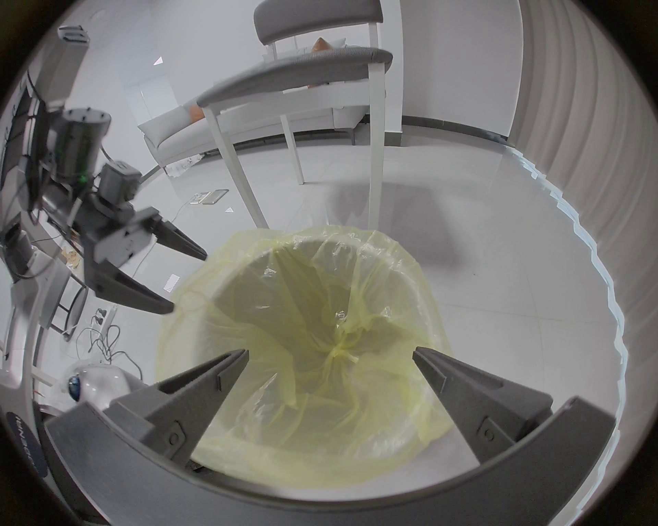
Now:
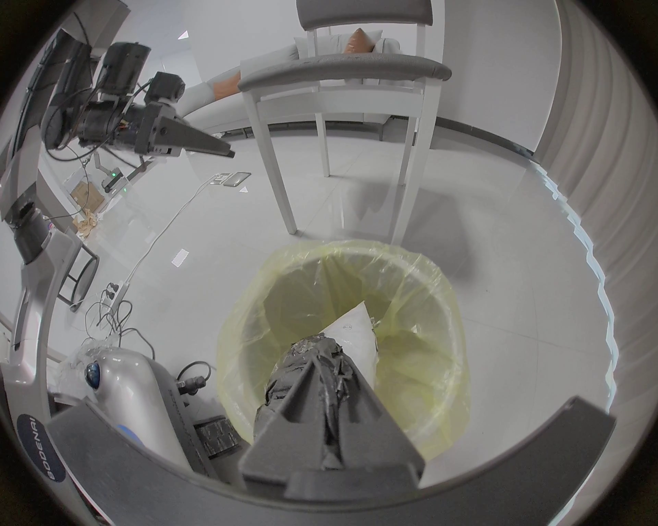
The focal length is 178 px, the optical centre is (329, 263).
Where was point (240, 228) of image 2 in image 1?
[218, 243]
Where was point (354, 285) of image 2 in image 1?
[311, 274]
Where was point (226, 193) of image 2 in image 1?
[206, 212]
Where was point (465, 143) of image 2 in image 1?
[438, 138]
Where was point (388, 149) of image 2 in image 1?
[362, 151]
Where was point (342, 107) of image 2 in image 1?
[293, 106]
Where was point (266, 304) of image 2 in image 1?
[217, 299]
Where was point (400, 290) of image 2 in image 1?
[357, 270]
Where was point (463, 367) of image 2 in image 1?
[440, 349]
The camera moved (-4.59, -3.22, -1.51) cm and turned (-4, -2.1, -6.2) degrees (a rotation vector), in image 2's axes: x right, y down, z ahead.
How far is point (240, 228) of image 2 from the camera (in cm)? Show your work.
Same point in image 1: (218, 243)
Lens distortion: too large to triangulate
Depth by eye: about 62.7 cm
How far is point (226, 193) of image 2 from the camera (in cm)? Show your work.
Same point in image 1: (206, 212)
Lens distortion: too large to triangulate
Depth by eye: about 79.7 cm
